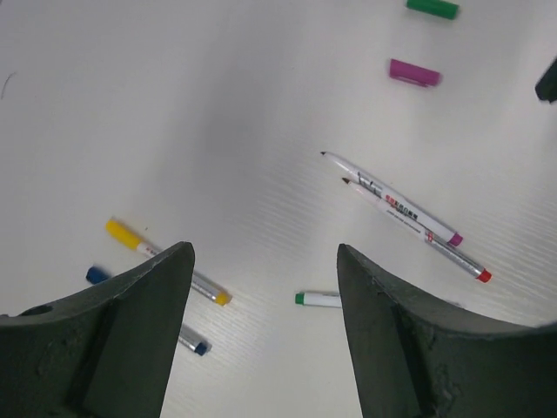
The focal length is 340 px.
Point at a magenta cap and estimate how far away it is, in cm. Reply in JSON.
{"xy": [409, 73], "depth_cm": 28.2}
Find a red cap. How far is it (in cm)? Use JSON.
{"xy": [484, 278], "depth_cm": 25.3}
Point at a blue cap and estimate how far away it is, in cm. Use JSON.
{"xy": [96, 274], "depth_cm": 32.5}
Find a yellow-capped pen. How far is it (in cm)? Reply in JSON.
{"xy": [120, 232], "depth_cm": 32.6}
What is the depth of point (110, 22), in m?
0.368
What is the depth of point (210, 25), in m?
0.340
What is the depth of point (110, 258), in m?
0.332
